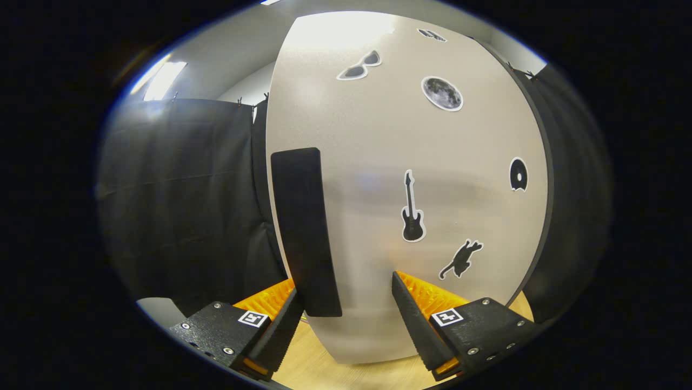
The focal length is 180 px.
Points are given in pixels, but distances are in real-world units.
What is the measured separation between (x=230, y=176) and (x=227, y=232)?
0.342 metres

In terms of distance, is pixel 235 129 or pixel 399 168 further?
pixel 235 129

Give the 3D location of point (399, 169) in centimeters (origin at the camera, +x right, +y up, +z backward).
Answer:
(3.6, 2.8, -12.8)

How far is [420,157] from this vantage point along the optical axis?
0.125 meters

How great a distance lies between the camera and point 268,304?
0.287 feet

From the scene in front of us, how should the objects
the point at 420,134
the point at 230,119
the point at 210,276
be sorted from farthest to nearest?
1. the point at 230,119
2. the point at 210,276
3. the point at 420,134

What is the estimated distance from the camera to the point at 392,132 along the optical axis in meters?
0.125

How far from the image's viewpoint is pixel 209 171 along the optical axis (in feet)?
2.256

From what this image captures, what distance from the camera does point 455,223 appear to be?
129 millimetres

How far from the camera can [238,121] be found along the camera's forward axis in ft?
2.678

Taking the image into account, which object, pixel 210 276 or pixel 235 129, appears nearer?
pixel 210 276

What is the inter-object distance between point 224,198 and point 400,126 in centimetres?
94.6

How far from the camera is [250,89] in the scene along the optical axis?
93.0 centimetres

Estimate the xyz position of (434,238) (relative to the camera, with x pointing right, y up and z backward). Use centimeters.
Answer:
(6.8, -3.4, -13.2)

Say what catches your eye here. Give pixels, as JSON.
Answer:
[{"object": "guitar", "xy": [412, 209]}, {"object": "handle", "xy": [306, 233]}, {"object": "moon", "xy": [443, 92]}, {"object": "disc", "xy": [519, 174]}, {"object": "door", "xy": [411, 179]}, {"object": "cat", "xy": [461, 260]}]

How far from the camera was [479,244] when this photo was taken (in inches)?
5.02

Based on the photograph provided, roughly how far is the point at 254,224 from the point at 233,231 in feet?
0.438

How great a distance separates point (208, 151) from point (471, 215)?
1.064 m
